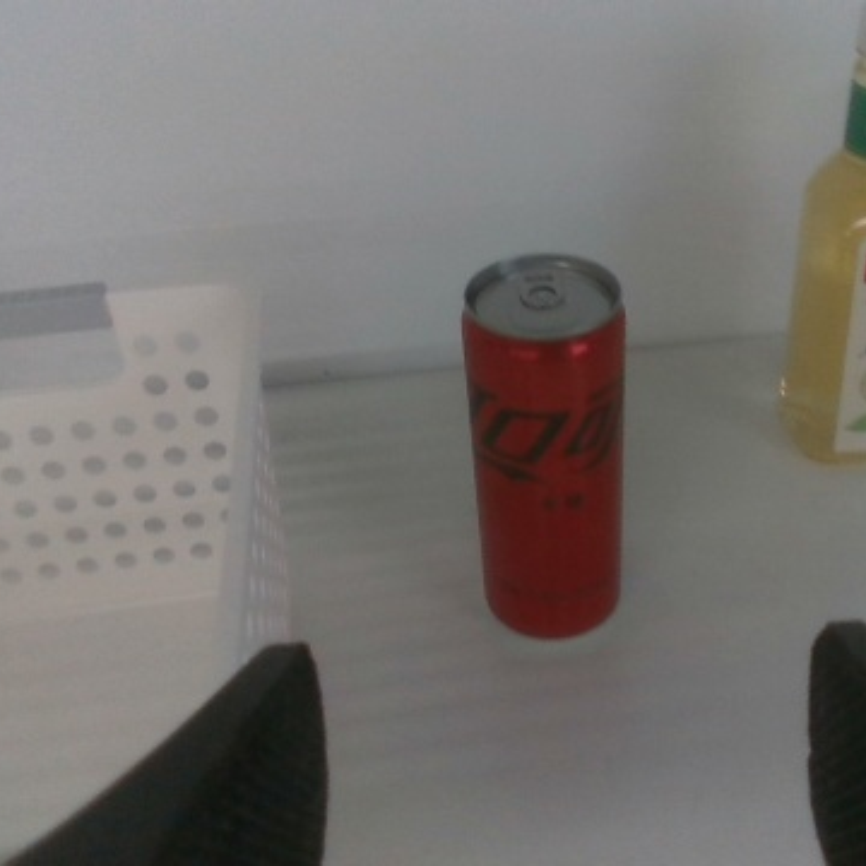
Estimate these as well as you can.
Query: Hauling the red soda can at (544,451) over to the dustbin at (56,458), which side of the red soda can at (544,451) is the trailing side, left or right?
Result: right
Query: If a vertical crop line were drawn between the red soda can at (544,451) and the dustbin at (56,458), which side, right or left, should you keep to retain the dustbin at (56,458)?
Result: left
